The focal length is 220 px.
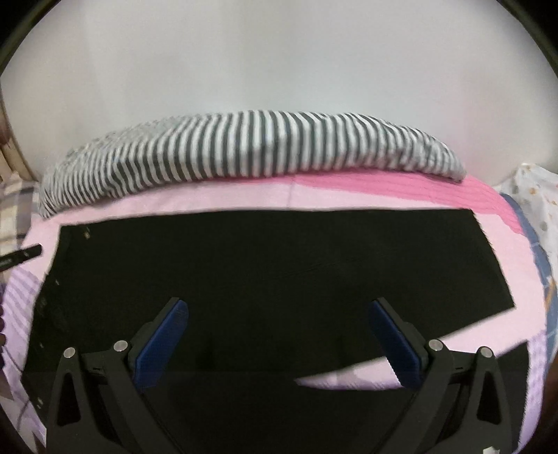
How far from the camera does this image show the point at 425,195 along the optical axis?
28.7cm

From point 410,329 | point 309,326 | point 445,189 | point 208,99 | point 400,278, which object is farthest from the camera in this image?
point 208,99

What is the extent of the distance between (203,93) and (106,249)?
1.089 feet

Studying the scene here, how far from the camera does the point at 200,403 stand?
0.451 ft

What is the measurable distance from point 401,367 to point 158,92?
20.92 inches

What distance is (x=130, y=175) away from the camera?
0.280 metres

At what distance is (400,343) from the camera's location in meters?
0.068

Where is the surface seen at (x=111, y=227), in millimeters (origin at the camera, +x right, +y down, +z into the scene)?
(-265, -14, 267)

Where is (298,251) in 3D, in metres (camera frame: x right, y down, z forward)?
(0.023, 0.016, 0.232)

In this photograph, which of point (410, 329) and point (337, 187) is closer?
point (410, 329)

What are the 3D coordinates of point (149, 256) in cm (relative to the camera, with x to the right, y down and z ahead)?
(-15.9, 2.4, 23.3)

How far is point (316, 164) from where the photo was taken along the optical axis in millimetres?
301

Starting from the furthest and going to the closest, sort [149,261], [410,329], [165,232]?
[165,232]
[149,261]
[410,329]

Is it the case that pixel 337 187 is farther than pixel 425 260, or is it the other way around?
pixel 337 187

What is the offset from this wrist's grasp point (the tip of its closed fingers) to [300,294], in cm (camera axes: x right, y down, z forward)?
(2.1, 1.8, 6.8)

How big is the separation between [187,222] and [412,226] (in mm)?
301

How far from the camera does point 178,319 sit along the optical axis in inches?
3.68

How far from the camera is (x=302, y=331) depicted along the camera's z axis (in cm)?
17.5

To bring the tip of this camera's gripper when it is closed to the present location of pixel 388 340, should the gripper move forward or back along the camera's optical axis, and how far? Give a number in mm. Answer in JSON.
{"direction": "back", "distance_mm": 50}

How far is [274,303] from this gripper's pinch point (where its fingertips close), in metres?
0.067

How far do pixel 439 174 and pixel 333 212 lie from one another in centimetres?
25.0

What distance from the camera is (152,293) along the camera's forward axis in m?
0.198

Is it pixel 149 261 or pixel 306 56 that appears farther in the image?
pixel 306 56

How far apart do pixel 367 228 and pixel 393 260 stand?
5.2 cm

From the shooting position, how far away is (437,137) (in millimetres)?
351

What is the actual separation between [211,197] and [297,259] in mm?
159

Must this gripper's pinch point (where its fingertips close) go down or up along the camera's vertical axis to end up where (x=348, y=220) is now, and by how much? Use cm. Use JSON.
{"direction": "up", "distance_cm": 5.7}
